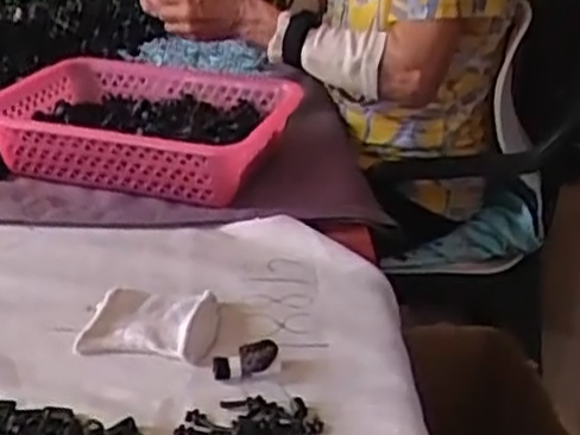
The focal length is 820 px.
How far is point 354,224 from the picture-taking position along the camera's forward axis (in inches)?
26.51

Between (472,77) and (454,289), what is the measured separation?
1.399ft

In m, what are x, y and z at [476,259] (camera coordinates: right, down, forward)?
(0.196, 0.044, 0.867)

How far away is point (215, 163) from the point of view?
0.68m

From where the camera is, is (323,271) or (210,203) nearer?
(323,271)

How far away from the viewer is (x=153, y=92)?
816mm

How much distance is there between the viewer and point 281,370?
0.56 metres

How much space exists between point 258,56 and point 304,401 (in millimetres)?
438

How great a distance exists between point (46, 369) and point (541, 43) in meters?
0.49

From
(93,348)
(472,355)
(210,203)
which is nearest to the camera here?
(93,348)

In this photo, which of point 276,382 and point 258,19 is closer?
point 276,382

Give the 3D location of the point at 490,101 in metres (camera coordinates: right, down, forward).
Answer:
(0.186, -0.108, 0.766)

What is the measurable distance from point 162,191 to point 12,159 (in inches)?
6.28

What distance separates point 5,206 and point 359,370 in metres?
0.36

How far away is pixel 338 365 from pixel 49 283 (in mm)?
247

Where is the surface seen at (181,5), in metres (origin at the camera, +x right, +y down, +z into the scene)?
(-0.105, -0.205, 0.793)

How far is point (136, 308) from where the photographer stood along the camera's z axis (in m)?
0.61

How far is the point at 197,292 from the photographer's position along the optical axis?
63.2 centimetres

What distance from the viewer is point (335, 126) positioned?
776 mm

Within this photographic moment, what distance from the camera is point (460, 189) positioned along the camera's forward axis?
78.6 cm

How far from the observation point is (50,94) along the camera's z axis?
33.08 inches

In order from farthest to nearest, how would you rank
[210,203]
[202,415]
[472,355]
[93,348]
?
[472,355]
[210,203]
[93,348]
[202,415]

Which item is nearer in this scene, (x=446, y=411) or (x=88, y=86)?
(x=446, y=411)
